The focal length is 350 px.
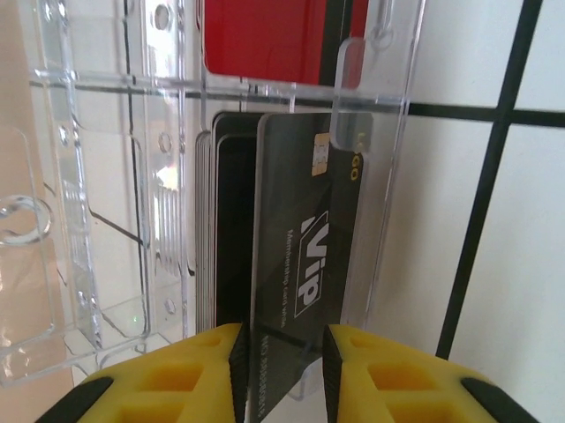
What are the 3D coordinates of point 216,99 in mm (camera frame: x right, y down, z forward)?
(-29, -53, 160)

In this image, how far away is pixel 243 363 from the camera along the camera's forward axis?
3.42 inches

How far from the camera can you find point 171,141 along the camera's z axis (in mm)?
191

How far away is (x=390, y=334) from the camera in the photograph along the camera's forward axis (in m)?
0.124

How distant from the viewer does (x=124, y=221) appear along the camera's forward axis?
25.1cm

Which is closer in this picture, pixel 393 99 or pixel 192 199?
pixel 393 99

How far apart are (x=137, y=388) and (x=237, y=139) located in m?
0.050

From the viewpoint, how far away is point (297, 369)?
4.05 inches

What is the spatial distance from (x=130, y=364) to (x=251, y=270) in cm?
3.1

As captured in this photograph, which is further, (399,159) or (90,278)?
(90,278)

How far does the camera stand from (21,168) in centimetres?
36.6

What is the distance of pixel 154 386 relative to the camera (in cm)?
6.9

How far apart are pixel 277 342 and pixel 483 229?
0.065 meters

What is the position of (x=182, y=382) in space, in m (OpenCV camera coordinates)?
(-0.020, 0.035, 0.072)

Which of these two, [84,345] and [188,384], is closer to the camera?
[188,384]

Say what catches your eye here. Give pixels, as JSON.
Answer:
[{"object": "dark grey credit card", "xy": [305, 256]}]

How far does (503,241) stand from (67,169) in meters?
0.335

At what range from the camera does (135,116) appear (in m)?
0.212
